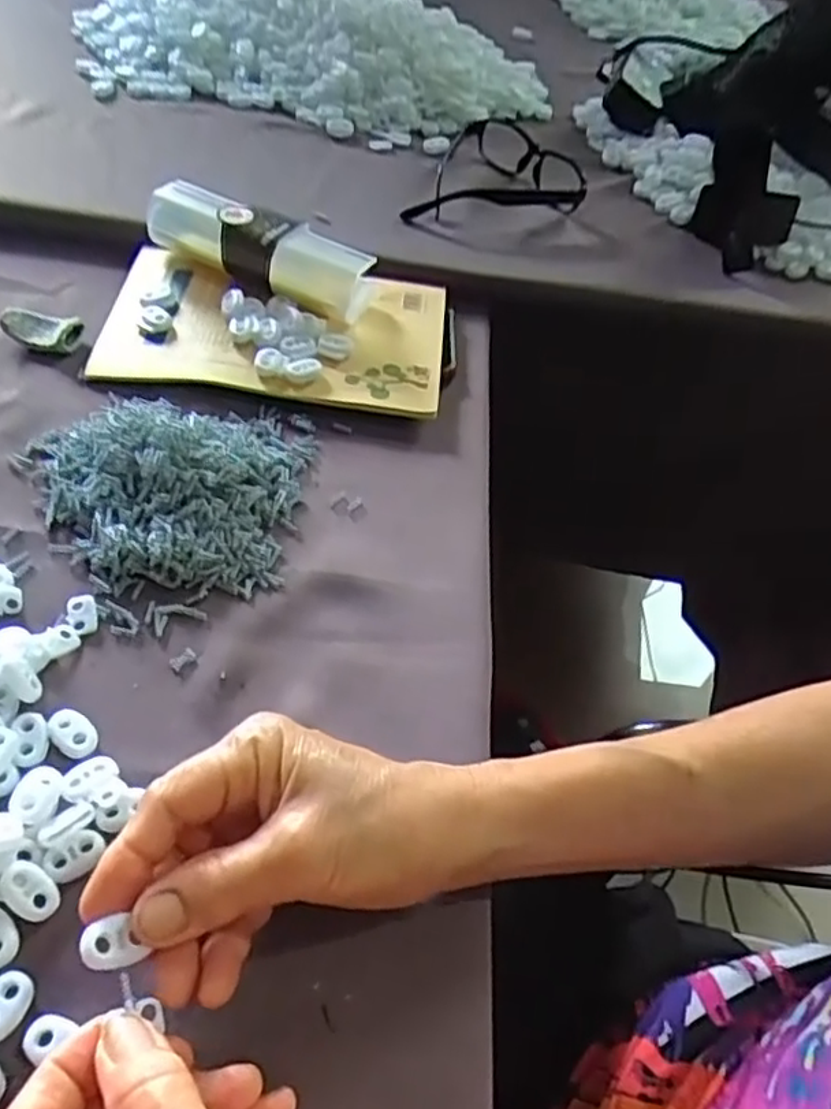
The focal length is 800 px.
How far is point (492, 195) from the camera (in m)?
0.616
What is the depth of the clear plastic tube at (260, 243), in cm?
50.9
